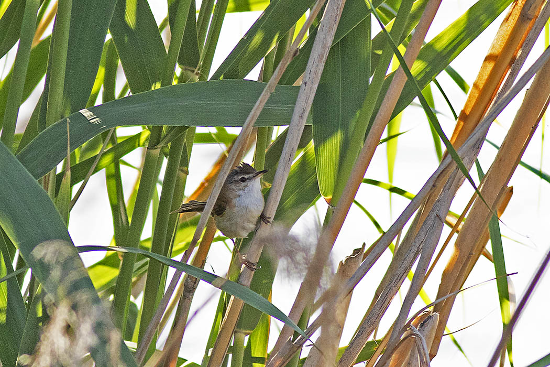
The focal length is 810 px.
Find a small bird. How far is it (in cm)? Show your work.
Pixel: (237, 204)
Opposite edges: (226, 235), (251, 166)
Size in the image = sqrt((251 - 226)**2 + (235 - 166)**2) = 73 px
True size ~ 6.7 cm
Distance from the camera = focal length * true size / size in the image = 810 * 6.7 / 73 = 74.3 cm
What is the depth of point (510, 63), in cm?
62.0
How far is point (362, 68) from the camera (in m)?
0.59
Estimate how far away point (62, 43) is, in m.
0.53
